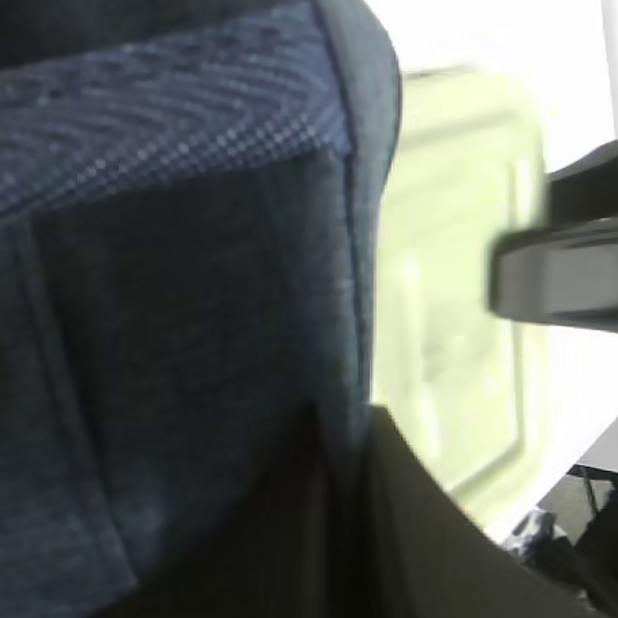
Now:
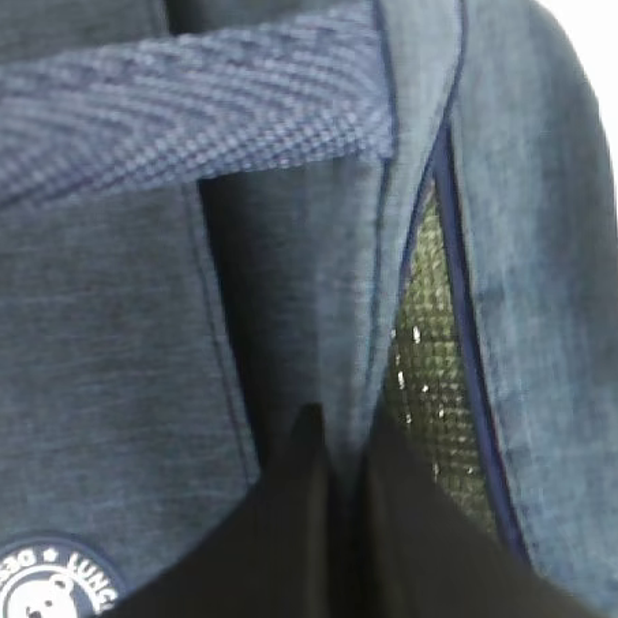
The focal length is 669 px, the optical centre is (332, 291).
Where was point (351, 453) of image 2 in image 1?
on the gripper
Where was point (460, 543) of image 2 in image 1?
on the gripper
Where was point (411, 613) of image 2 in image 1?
on the gripper
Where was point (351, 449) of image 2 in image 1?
on the gripper
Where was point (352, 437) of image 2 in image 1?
on the gripper
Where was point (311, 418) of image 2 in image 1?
on the gripper
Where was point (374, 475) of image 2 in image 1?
on the gripper
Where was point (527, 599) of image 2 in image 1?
on the gripper
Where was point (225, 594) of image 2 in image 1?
on the gripper
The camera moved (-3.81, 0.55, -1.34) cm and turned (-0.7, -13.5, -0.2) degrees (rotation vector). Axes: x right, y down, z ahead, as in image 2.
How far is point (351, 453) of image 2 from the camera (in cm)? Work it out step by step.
In image 1: it moves with the camera, so can't triangulate
Estimated depth ≈ 10.6 cm
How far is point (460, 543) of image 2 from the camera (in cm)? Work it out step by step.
In image 1: it moves with the camera, so can't triangulate
Estimated depth ≈ 7.5 cm
